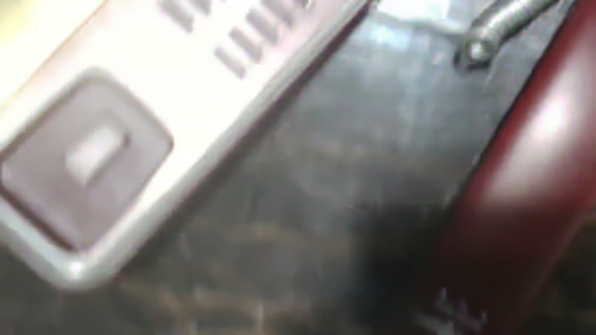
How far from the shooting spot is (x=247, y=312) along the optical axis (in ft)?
1.413

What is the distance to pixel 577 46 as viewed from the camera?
1.223ft

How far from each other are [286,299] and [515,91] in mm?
134

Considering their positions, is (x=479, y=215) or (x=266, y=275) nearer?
(x=479, y=215)

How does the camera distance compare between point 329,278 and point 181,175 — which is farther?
point 329,278

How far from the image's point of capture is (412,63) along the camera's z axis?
0.407 meters

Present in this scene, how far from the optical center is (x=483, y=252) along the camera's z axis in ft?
1.254

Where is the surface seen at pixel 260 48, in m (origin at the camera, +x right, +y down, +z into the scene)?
(-0.014, -0.045, 0.374)

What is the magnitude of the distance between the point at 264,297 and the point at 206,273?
0.027 m

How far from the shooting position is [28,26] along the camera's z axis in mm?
367

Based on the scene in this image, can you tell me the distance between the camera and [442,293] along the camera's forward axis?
1.266ft

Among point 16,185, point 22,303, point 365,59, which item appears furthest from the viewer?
point 22,303

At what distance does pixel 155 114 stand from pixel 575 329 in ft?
0.658

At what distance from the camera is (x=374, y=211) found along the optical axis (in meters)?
0.418

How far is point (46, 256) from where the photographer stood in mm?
369

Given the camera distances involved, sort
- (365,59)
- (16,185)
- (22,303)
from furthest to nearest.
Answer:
(22,303)
(365,59)
(16,185)

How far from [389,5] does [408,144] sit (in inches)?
2.32

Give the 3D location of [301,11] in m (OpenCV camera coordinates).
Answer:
(0.001, -0.059, 0.374)

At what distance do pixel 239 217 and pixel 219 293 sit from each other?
1.35 inches

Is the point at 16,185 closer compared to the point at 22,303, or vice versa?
the point at 16,185

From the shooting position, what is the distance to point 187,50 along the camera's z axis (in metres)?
0.372

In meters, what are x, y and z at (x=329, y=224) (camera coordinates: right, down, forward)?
(0.013, 0.024, 0.421)

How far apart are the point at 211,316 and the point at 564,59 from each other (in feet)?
0.616
